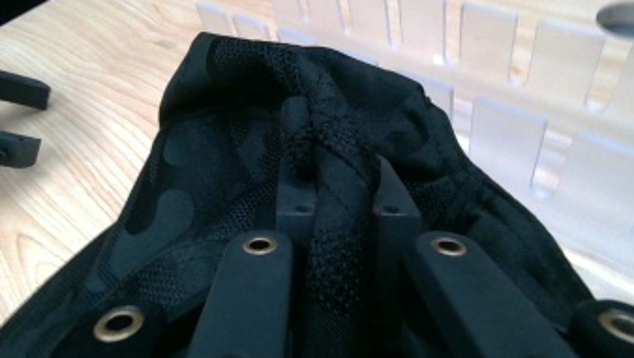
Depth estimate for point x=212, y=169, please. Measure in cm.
11.1 centimeters
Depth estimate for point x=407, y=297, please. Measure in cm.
7.6 centimeters
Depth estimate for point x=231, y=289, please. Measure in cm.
6.3 centimeters
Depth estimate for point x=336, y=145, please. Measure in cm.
9.0 centimeters
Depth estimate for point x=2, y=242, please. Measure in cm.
24.8 centimeters
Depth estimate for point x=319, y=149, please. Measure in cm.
9.1 centimeters
